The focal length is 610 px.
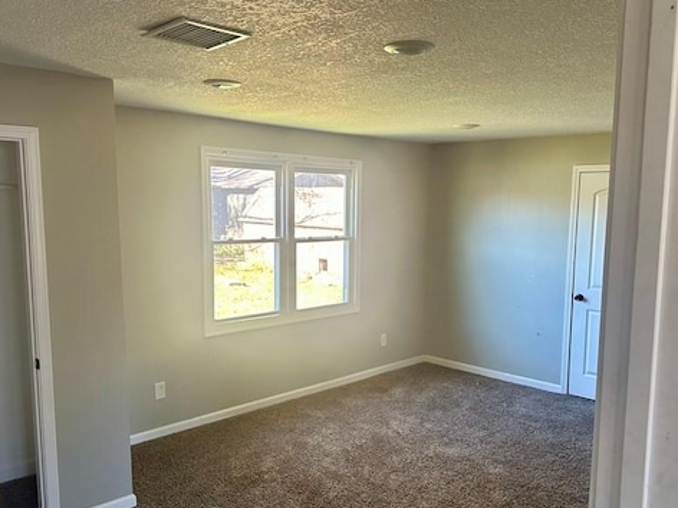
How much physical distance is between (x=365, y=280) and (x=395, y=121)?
187 centimetres

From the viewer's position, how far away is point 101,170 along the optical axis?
3.19m

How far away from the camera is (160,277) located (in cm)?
442

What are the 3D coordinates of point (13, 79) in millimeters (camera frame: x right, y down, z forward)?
(-1501, -803, 2880)

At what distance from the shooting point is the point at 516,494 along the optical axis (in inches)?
143

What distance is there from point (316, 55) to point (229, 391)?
314 centimetres

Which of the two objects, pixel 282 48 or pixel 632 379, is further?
pixel 282 48

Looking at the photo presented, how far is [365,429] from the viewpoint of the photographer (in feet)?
15.2

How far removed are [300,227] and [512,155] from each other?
212cm

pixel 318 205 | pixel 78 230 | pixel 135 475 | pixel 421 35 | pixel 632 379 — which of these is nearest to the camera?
pixel 632 379

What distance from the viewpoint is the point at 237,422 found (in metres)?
4.77

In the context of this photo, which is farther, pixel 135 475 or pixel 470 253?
pixel 470 253

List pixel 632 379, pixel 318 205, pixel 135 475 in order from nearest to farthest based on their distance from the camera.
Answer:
pixel 632 379 → pixel 135 475 → pixel 318 205

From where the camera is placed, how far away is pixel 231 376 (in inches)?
193

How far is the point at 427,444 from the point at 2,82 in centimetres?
342

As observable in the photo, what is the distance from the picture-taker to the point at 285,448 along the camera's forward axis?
427cm

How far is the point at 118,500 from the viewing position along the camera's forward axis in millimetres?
3372

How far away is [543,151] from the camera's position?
5.58 metres

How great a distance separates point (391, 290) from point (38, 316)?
3.79 metres

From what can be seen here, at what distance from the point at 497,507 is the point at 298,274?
2.62m

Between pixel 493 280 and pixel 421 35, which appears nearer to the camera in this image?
pixel 421 35

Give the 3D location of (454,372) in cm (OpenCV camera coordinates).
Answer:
(118, 121, 622)

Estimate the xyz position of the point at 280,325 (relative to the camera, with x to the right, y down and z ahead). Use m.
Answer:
(-0.50, 0.61, 5.22)
